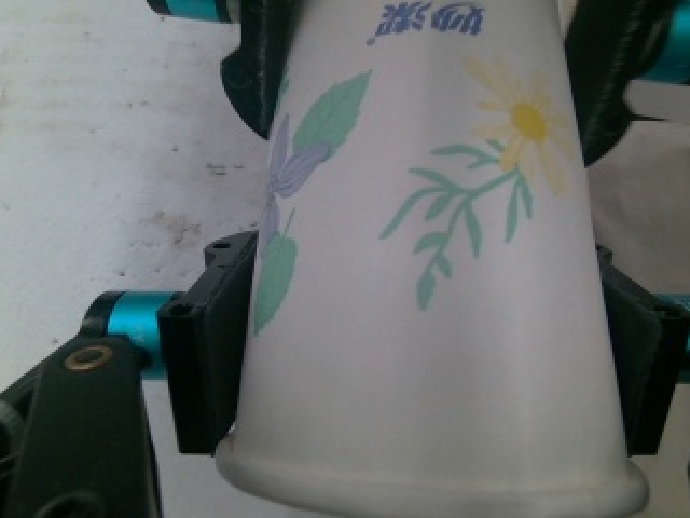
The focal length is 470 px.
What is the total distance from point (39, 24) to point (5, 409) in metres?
0.225

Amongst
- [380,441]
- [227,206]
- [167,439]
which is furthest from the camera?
[227,206]

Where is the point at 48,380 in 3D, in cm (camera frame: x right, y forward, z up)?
(-4.0, 6.4, -1.6)

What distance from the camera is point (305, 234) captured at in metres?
0.061

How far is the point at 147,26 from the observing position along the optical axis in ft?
0.735

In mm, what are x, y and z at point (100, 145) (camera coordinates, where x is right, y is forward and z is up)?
(-108, 210, 50)

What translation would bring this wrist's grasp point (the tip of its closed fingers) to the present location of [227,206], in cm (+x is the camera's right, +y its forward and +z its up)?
(-6.4, 9.3, 3.1)

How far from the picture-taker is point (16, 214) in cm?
20.2

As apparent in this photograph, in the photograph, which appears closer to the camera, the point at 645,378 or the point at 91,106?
the point at 645,378

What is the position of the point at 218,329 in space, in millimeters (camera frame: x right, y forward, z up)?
(-21, 78, -12)

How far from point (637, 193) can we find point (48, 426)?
0.391 m

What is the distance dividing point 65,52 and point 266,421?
0.751 ft

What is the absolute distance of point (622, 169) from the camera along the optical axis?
34.4 cm

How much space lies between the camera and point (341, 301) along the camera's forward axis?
5.7cm

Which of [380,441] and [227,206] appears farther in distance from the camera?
[227,206]

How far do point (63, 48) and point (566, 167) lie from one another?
0.784 feet

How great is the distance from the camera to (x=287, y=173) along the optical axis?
6.6 cm

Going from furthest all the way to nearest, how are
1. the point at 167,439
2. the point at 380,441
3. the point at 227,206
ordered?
the point at 227,206 > the point at 167,439 > the point at 380,441

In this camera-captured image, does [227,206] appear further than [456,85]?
Yes

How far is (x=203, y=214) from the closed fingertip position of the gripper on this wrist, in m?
0.121

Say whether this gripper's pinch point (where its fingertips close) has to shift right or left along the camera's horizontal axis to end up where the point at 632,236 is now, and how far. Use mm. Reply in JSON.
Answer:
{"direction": "right", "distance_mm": 203}

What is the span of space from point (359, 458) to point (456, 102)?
45 millimetres

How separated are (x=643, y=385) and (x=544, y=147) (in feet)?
0.131

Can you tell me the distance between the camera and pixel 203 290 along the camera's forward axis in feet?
0.265

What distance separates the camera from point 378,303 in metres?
0.055

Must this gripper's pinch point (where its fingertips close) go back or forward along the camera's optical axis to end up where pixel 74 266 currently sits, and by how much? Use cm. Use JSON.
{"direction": "forward", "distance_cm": 8.5}

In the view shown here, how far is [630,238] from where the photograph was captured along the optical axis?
1.126 ft
